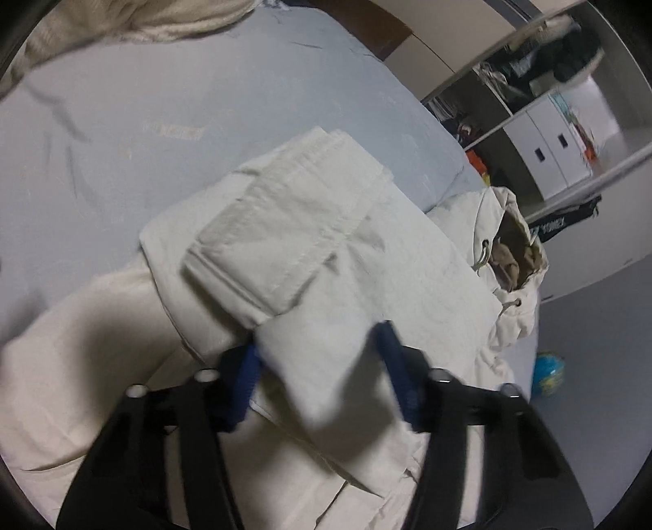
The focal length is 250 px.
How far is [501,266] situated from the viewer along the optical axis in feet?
1.078

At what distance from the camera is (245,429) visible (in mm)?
124

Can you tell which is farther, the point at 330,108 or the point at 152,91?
the point at 330,108

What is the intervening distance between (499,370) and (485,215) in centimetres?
24.7

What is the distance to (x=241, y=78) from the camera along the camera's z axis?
278 mm

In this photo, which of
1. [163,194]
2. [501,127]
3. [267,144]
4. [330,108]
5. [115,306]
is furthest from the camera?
[501,127]

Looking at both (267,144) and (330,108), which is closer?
(267,144)

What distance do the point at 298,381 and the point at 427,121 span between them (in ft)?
2.640

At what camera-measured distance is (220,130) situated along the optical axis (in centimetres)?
22.3

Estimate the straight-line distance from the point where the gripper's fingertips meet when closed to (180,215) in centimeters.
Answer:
11.3

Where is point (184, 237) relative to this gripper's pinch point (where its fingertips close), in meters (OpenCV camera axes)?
(-0.084, -0.053, 0.001)

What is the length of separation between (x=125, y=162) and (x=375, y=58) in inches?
36.30

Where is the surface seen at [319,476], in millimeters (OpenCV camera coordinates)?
(-5, 156, 138)

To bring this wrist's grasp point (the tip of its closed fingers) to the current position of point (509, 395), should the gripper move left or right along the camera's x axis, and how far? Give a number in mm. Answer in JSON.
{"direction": "right", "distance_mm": 60}

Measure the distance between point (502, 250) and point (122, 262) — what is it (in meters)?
0.479

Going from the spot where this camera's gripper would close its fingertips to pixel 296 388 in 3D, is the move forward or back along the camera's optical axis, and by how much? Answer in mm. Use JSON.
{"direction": "back", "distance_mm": 34}

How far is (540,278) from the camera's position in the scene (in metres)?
0.336

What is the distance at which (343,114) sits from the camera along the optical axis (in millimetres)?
377

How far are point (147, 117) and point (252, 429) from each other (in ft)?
0.973

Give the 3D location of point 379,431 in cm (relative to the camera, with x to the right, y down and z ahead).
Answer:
(2.5, 7.6, 9.6)

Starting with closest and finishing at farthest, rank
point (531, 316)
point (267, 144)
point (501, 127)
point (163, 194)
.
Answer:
point (163, 194) < point (267, 144) < point (531, 316) < point (501, 127)

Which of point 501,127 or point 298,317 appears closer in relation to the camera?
point 298,317

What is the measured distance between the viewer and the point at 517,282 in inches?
13.15

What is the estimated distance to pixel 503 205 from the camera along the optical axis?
1.017 ft

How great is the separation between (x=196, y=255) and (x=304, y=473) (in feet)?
0.525

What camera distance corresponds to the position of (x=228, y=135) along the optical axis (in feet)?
0.744

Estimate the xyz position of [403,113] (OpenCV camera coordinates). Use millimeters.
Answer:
(204, -398, 549)
